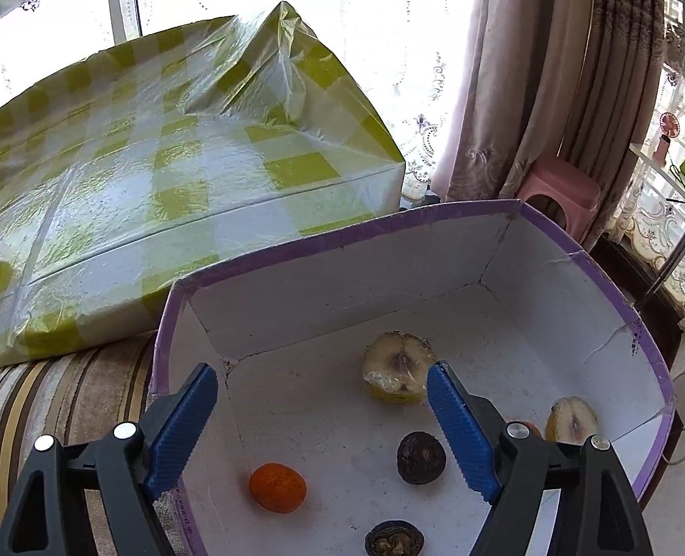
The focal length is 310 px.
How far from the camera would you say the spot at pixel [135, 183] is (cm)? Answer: approx. 26.2cm
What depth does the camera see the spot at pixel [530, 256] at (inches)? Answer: approx. 10.5in
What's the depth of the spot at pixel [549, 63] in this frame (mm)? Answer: approx. 597mm
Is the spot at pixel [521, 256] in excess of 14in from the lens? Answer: nope
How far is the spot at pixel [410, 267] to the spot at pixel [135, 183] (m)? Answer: approx. 0.285m
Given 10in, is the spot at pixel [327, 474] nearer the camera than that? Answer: yep
